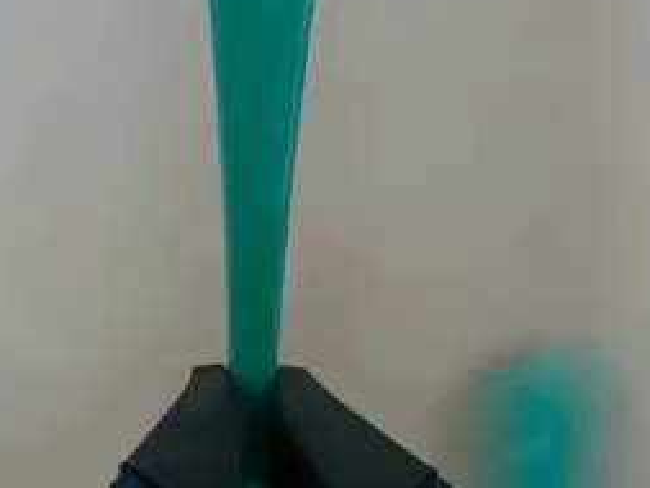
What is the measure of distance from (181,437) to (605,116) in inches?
5.07

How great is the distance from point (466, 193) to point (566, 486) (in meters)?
0.059

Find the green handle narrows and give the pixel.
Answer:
(247, 350)

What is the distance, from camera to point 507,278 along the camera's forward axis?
6.86 inches

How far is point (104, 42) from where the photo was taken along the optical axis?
0.165 metres

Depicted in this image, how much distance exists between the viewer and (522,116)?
17.9 cm

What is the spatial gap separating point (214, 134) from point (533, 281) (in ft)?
0.226

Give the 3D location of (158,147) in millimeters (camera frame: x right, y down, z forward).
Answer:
(-34, -19, 165)

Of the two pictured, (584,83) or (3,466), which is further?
(584,83)

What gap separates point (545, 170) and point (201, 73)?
0.071 m

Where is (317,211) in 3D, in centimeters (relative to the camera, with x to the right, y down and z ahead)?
(-0.2, -0.6, 16.9)

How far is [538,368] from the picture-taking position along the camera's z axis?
17.3cm

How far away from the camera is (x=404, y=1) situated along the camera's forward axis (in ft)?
0.581

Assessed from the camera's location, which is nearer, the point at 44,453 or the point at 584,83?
the point at 44,453

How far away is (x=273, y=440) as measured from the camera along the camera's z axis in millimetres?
87

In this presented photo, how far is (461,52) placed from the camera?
17.8 cm

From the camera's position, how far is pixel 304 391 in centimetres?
9.8
